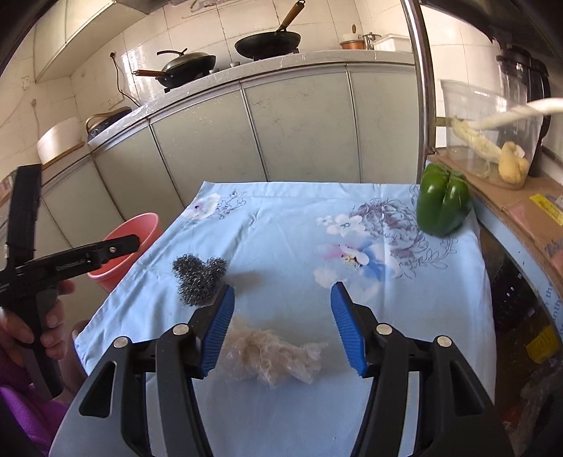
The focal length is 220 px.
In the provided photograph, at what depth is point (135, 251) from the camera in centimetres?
18.5

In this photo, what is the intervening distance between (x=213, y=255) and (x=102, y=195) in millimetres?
908

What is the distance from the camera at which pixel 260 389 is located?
0.15 metres

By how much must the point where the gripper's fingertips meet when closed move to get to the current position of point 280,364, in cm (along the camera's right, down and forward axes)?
(-0.2, 6.1, 0.9)

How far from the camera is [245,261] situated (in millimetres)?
281

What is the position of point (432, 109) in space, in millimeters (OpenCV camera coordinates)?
(288, -234, 289)

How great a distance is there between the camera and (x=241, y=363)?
145 millimetres

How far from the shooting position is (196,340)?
71mm

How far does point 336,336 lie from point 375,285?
7.0 centimetres

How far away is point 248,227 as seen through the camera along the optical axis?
0.34 m

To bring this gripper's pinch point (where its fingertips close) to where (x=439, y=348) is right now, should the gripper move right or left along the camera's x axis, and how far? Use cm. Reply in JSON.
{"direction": "right", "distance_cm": 5.8}

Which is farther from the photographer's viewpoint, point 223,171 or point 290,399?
point 223,171

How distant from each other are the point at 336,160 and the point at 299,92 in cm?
31.4

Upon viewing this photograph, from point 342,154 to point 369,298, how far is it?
74.6cm

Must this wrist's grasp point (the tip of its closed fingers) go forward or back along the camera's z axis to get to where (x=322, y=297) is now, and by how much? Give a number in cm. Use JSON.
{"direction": "forward", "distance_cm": 8.5}

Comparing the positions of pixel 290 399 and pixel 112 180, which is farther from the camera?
pixel 112 180

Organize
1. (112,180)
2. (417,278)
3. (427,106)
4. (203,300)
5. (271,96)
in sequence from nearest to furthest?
(417,278), (203,300), (427,106), (271,96), (112,180)

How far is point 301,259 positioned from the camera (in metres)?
0.26

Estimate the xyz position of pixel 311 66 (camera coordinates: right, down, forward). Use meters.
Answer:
(0.106, -0.588, 0.601)

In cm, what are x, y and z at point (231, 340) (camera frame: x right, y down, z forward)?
(-4.0, 8.7, 15.5)

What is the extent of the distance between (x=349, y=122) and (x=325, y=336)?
794mm

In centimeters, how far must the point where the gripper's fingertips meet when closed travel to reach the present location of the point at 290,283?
11.2

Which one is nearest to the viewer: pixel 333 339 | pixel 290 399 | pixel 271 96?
pixel 290 399

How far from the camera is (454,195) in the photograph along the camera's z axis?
18.1 centimetres

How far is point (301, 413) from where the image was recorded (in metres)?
0.12

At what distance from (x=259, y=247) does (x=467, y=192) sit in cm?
27.5

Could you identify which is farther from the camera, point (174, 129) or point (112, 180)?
point (112, 180)
